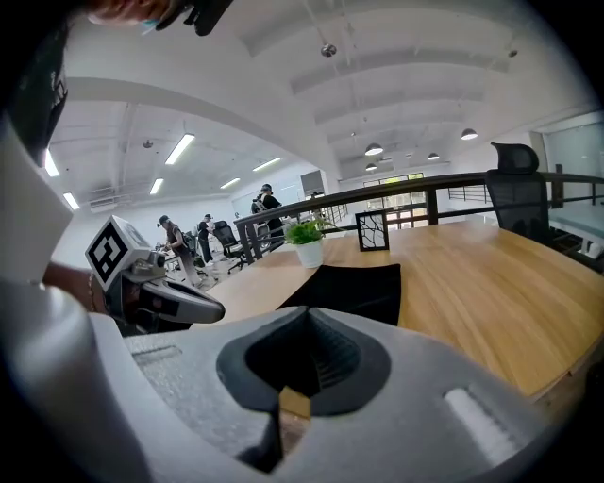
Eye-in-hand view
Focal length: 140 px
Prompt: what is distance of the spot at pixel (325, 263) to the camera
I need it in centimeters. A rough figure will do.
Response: Roughly 51 centimeters from the viewpoint.

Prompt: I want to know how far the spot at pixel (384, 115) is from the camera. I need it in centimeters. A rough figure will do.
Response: Maybe 313 centimeters.

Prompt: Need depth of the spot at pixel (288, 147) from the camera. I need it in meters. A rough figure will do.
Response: It's about 2.49 meters away.

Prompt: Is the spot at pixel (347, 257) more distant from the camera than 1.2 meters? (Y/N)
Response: N

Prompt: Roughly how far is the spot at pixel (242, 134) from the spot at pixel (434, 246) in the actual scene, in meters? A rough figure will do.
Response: The distance is about 4.36 meters.

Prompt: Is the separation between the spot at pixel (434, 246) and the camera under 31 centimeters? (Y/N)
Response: N

